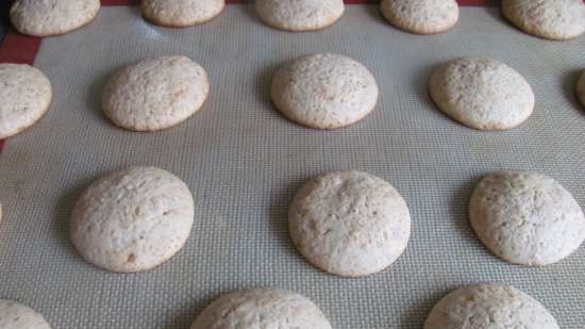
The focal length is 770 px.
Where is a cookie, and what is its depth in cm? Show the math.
Pixel: (132, 219)
Edge pixels: (71, 240), (193, 198)
Size in the image = sqrt((193 - 71)^2 + (240 - 198)^2) = 129 px
Actual size ≈ 5.4 cm
Depth = focal length * actual size / size in the image = 770 * 5.4 / 129 = 32.2 cm
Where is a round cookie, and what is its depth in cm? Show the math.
Pixel: (489, 310)
Edge pixels: (433, 309), (548, 311)
Size in the image = sqrt((548 - 433)^2 + (311 - 309)^2) = 115 px
Actual size ≈ 4.6 cm
Depth = focal length * actual size / size in the image = 770 * 4.6 / 115 = 30.8 cm
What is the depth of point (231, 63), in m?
0.412
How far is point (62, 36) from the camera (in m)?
0.423
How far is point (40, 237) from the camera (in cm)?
33.2
